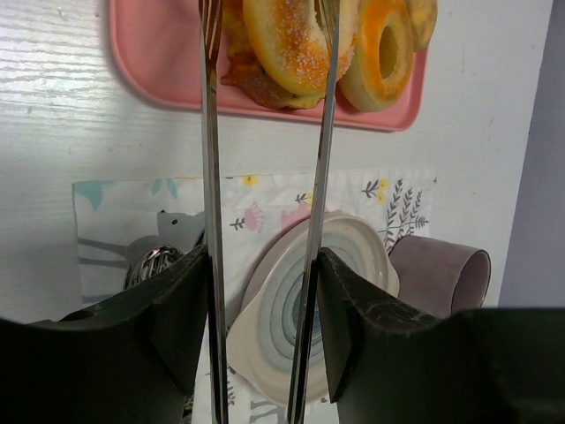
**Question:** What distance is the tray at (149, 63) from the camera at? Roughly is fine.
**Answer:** 21 cm

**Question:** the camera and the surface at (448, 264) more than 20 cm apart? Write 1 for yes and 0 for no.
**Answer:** 1

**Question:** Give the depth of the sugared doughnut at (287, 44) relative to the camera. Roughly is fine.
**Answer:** 20 cm

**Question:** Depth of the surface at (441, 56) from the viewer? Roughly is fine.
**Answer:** 40 cm

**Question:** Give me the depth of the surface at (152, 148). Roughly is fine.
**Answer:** 22 cm

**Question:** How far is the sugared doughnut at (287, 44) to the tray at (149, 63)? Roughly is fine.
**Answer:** 8 cm

